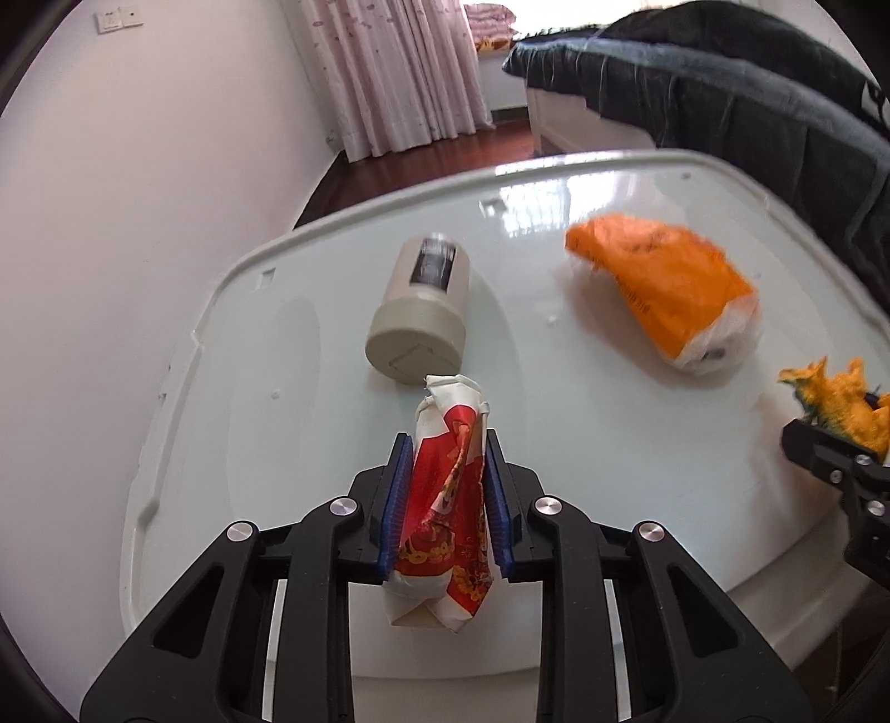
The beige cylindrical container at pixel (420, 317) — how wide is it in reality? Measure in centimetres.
Around 4 centimetres
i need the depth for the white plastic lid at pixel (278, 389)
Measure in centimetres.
Around 20 centimetres
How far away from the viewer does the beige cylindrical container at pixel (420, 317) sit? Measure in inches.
Around 6 inches
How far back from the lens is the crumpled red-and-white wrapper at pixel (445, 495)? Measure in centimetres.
Around 8 centimetres
